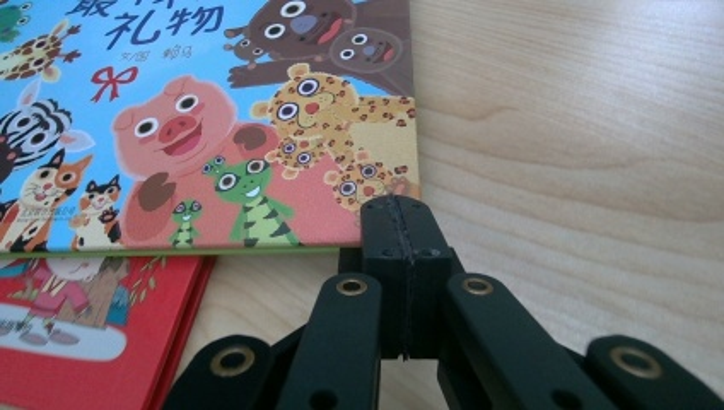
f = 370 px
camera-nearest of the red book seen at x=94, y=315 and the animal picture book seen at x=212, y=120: The red book.
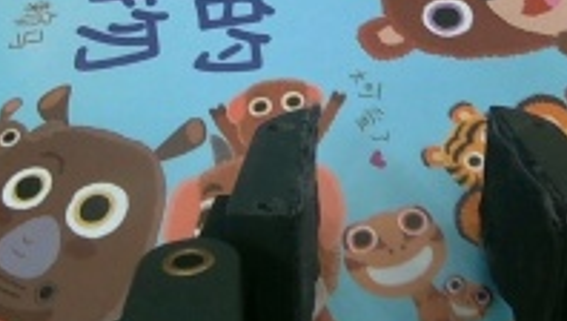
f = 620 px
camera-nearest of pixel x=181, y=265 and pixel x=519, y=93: Pixel x=181, y=265.
